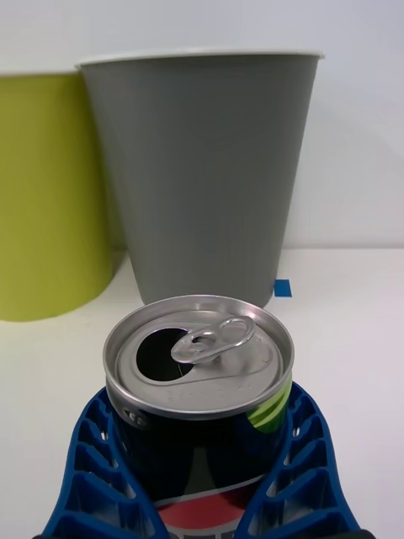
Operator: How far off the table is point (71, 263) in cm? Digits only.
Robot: 5.6
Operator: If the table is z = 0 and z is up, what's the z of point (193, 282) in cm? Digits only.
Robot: 5.3
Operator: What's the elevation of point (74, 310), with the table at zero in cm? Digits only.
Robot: 0.0
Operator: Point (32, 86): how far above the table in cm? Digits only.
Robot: 21.8
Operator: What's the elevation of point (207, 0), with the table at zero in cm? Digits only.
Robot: 28.9
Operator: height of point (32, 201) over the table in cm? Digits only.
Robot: 12.8
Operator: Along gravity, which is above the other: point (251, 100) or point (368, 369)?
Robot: point (251, 100)
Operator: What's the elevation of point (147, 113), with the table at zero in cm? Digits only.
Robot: 19.6
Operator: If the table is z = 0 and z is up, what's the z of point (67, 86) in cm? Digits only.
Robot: 21.7
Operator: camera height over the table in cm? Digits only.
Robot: 20.9
